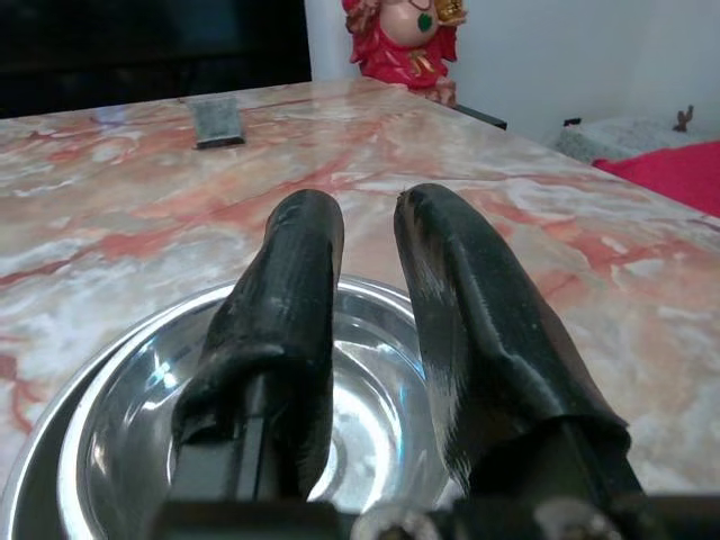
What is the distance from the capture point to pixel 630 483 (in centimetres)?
6.2

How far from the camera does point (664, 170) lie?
31.75 inches

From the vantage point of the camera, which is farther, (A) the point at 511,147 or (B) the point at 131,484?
(A) the point at 511,147

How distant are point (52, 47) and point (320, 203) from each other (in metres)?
1.17

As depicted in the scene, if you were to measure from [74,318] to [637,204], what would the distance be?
462mm

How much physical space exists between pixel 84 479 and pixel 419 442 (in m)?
0.12

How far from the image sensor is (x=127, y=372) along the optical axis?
0.20 meters

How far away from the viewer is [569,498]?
0.206 feet

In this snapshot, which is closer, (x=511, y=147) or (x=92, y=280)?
(x=92, y=280)

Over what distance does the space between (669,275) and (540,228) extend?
0.10m

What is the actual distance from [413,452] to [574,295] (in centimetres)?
17.4

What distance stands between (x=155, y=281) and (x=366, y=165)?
0.863ft

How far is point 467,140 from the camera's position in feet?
1.87

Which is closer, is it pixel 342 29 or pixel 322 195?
pixel 322 195

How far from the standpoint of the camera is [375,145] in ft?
1.83

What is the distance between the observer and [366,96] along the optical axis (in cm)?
79.4

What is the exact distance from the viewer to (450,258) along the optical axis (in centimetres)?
7.1

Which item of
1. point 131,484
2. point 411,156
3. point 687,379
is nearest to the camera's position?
point 131,484

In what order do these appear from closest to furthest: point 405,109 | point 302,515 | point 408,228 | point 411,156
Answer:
point 302,515 → point 408,228 → point 411,156 → point 405,109

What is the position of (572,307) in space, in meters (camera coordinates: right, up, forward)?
(0.137, -0.026, 0.289)

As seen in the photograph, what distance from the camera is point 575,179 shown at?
460mm

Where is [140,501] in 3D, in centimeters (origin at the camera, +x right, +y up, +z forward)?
(-8.1, -8.8, 17.0)

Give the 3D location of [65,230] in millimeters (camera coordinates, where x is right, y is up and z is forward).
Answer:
(-255, 32, 397)
